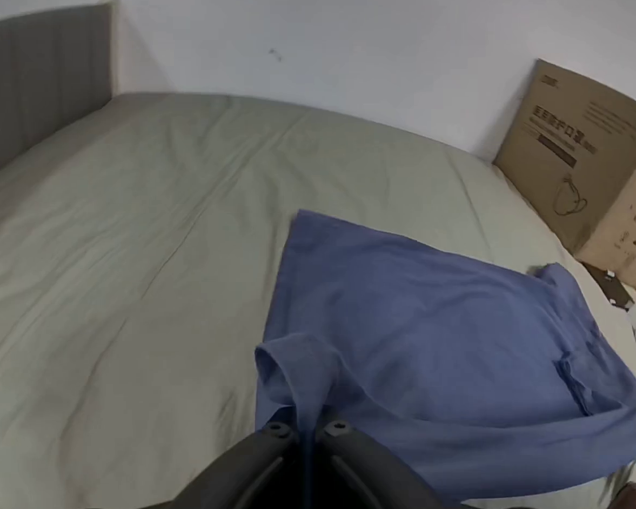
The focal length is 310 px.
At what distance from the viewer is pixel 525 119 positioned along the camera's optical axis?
94.0 centimetres

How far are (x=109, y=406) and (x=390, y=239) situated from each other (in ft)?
1.36

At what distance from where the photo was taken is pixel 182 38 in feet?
2.68

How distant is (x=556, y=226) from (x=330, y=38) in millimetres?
923

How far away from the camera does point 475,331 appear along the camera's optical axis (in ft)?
1.17

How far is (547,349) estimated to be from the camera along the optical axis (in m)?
0.36

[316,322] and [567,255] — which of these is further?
[567,255]

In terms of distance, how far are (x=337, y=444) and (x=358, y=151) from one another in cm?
74.4

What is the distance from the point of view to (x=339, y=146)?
73.4 centimetres

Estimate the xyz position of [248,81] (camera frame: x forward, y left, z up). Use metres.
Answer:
(0.945, 0.232, 0.603)

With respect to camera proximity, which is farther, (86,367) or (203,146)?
(203,146)

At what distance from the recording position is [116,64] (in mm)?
826

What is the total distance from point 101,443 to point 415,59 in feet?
3.98

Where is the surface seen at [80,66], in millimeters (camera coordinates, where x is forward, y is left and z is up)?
(615, 682, 579)

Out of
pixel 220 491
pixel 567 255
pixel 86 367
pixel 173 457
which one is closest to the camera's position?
pixel 220 491

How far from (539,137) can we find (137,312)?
1232mm

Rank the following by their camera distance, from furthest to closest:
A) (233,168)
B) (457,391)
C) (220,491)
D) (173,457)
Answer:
(233,168) → (457,391) → (173,457) → (220,491)

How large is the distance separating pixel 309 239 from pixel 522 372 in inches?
13.32

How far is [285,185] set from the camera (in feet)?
1.72

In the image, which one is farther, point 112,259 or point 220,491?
point 112,259

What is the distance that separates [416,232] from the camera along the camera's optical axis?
0.51 metres

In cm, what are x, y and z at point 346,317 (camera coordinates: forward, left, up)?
(33.0, -3.1, -6.9)

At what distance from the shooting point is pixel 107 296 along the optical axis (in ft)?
0.92
